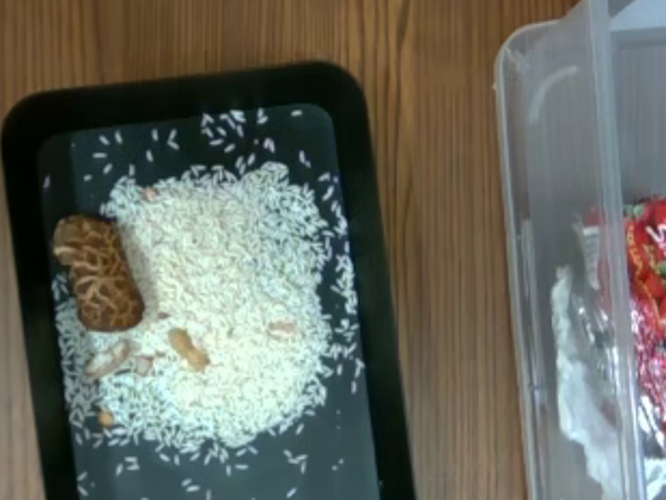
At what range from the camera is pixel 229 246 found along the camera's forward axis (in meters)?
0.388

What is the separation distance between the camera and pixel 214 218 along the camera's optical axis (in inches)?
15.25

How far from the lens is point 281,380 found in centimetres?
38.8

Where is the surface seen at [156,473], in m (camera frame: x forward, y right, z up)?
(0.370, -0.097, -0.123)

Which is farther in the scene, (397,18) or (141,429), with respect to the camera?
(397,18)

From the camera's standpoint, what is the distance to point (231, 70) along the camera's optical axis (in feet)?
1.306

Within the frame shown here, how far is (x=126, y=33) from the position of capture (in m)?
0.389

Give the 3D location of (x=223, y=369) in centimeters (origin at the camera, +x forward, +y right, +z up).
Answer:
(38.1, -6.1, -6.6)

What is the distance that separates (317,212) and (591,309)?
0.151 m

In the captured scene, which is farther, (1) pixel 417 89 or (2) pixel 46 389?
(1) pixel 417 89

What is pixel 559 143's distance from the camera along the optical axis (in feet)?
1.319

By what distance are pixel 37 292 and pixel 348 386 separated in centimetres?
18.0

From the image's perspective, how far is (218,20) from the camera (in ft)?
1.314

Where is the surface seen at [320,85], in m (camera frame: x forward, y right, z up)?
(0.404, -0.009, 0.092)

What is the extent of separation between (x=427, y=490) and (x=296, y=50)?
261 millimetres

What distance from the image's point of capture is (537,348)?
41.6 cm

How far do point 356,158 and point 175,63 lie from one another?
0.377 feet

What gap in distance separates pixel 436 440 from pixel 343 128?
0.185m

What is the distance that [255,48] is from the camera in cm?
40.3

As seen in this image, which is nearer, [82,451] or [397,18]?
[82,451]

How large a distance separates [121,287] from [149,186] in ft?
0.196
